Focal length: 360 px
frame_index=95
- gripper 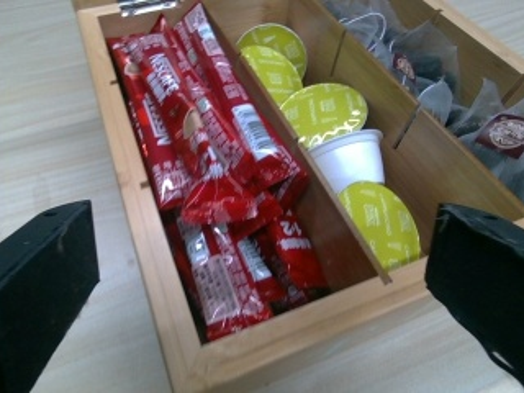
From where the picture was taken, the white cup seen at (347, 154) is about 19 cm away.
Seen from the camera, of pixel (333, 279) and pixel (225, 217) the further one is pixel (333, 279).
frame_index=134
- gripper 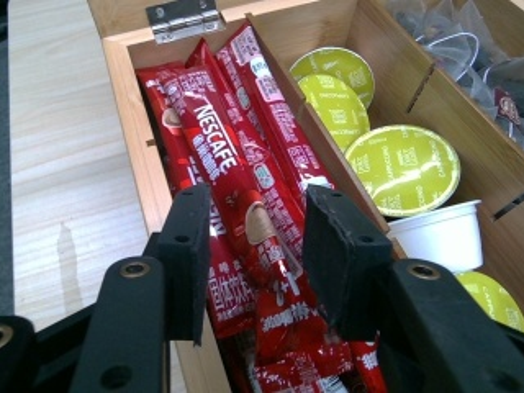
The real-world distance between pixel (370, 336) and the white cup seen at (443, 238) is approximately 9 cm.
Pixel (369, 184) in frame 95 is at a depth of 18 cm.
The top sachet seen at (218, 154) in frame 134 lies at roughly 13 cm from the camera.
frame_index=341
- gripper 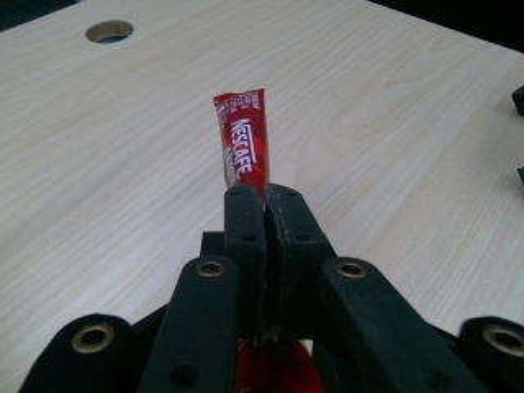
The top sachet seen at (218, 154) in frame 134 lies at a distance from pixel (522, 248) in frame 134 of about 14 cm.
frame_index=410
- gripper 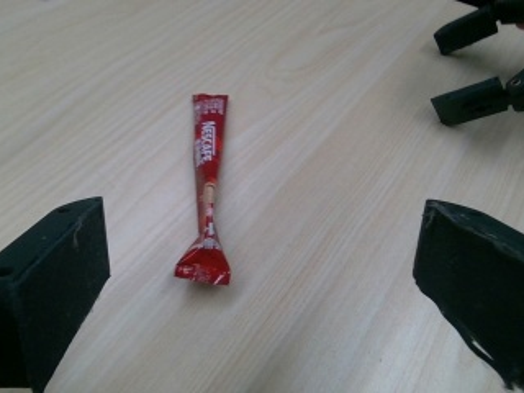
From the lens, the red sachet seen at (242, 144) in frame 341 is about 14 cm away.
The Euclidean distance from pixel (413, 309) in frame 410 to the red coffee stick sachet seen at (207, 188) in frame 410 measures 12 cm.
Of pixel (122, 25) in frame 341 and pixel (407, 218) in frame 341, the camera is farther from pixel (122, 25) in frame 341.
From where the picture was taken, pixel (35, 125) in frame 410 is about 24 cm away.
